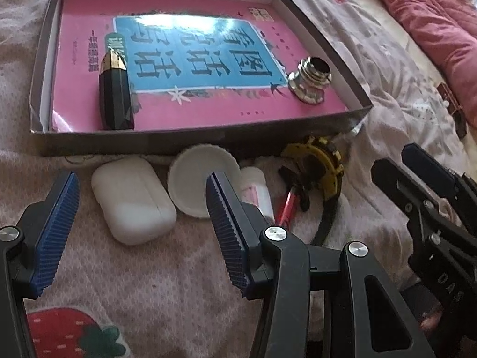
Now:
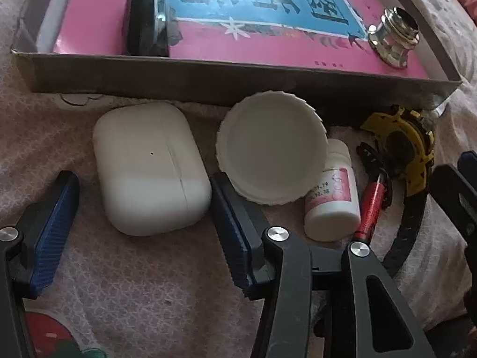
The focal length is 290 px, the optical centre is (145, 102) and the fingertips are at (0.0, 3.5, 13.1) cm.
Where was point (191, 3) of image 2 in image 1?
[146, 78]
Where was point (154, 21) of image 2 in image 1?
[122, 101]
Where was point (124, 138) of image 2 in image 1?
[114, 182]
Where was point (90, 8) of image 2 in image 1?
[71, 87]
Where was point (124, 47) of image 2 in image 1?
[103, 121]
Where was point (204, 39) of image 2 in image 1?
[157, 106]
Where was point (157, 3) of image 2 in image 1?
[123, 86]
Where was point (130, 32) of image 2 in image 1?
[106, 110]
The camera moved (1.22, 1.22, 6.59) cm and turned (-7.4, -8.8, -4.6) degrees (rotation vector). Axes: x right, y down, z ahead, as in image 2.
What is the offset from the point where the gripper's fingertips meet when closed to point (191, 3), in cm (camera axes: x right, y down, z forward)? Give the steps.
Match in image 1: (146, 78)
Lens distortion: too large to triangulate
Estimated depth ≈ 17.9 cm
Right of the camera ≈ 3.0 cm
Down from the camera ≈ -6.4 cm
From the fingertips = (right, down, depth) − fingertips = (3.0, -6.4, 17.9) − (0.0, 3.5, 13.1) = (3.0, -9.9, 4.8) cm
Between the fingers? no
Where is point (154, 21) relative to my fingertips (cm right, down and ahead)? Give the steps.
Match in image 1: (122, 101)
Lens distortion: small
With the camera's turn undone = (122, 101) rotated by (7.4, 8.8, 4.6) degrees = (168, 63)
Disparity in y = 63 − 21 = 42 px
Pixels from centre = 63 − 102 = -39 px
Depth = (focal length × move down − pixels from centre × move ahead) ÷ disparity = (290 × 1.22 − (-39) × 6.59) ÷ 42 = (353.8 − (-257.01)) ÷ 42 = 610.81 ÷ 42 = 14.5 cm
Right of the camera = (x − centre x) × depth ÷ focal length = (154 − 145) × 14.5 ÷ 290 = 0.5 cm
Down from the camera = (y − centre y) × depth ÷ focal length = (21 − 102) × 14.5 ÷ 290 = -4.0 cm
From the fingertips = (right, down, depth) − fingertips = (0.5, -4.0, 14.5) − (0.0, 3.5, 13.1) = (0.5, -7.5, 1.4) cm
Between the fingers? no
